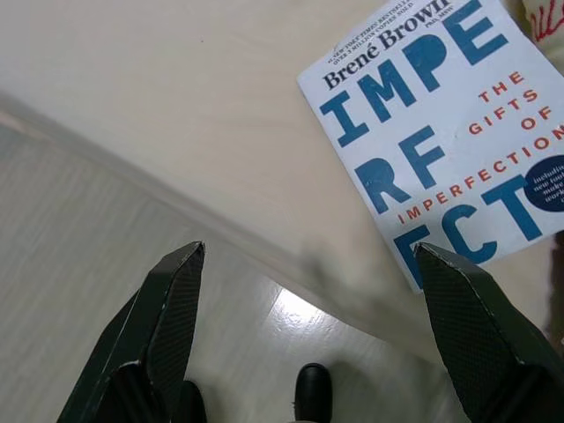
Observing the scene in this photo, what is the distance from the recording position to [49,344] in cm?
78.5

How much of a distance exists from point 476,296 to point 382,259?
0.491 ft

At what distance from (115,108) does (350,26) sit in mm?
214

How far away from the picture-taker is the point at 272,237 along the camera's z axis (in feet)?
0.82

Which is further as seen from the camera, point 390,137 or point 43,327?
point 43,327

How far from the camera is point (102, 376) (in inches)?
2.45

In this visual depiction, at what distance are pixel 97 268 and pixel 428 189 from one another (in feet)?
2.62

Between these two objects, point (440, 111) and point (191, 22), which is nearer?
point (440, 111)

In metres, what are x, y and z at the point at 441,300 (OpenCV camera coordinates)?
(0.043, 0.026, 0.096)

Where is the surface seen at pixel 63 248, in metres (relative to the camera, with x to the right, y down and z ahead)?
(-0.519, 0.106, 0.837)

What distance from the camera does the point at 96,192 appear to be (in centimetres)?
86.0

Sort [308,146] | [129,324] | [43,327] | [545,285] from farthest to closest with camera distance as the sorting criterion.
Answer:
[43,327]
[308,146]
[545,285]
[129,324]

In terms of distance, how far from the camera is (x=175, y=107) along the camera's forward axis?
0.30 meters

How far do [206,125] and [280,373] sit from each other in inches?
21.51

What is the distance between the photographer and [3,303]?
83.1cm

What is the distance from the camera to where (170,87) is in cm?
31.0

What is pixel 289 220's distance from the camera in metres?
0.25

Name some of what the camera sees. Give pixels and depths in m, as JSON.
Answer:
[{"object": "book", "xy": [441, 132], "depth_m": 0.216}]
